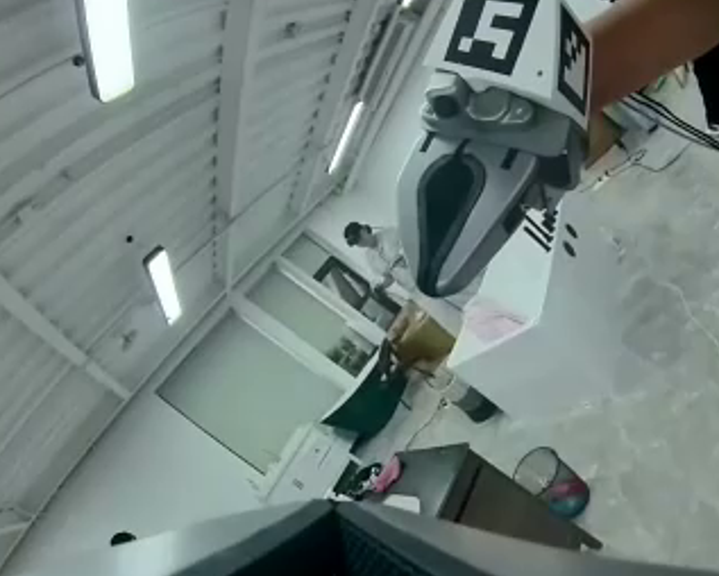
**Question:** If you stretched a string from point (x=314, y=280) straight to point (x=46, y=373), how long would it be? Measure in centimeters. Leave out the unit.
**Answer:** 353.2

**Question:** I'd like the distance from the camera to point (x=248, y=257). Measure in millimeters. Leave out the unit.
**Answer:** 4610

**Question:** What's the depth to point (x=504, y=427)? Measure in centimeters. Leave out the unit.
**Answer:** 196.6

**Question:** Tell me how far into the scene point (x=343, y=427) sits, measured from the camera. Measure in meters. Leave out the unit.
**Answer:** 3.830

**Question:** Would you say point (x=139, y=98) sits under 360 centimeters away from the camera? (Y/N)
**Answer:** Y

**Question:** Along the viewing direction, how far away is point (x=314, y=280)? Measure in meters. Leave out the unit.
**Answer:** 4.965

